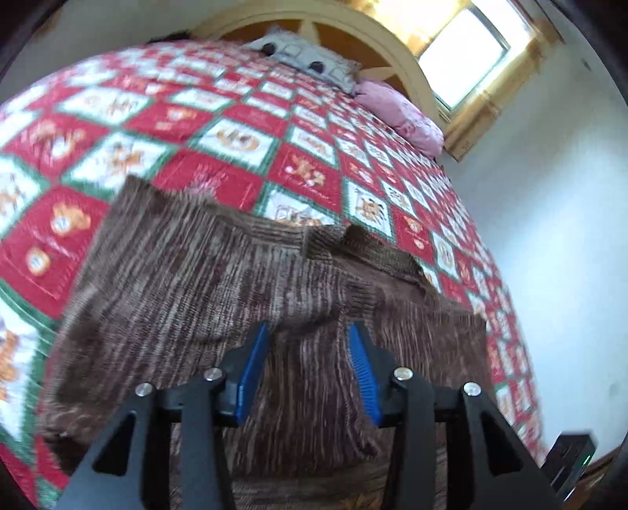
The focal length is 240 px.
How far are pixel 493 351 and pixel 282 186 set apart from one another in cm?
43.2

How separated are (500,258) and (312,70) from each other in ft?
5.80

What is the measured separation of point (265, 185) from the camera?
224mm

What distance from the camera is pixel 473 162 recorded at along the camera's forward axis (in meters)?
1.52

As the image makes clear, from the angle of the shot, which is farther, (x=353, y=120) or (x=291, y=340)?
(x=353, y=120)

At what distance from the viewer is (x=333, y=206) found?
26.7cm

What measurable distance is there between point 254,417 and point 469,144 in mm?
2054

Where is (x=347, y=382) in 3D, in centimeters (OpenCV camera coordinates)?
(2.6, 7.6, 14.3)

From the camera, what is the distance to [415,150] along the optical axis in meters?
1.00

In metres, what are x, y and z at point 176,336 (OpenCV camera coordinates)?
(-0.070, 0.037, 0.111)

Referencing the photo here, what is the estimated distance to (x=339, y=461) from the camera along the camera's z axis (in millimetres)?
111

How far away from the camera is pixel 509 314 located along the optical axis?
1.679 ft

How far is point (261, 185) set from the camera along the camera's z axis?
221 millimetres

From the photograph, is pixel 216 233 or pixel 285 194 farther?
pixel 285 194

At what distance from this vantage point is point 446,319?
249 mm

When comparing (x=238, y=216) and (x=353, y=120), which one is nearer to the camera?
(x=238, y=216)

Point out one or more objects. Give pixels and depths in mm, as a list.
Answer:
- sweater [220,298]: 136 mm

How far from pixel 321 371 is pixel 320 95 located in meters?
0.83
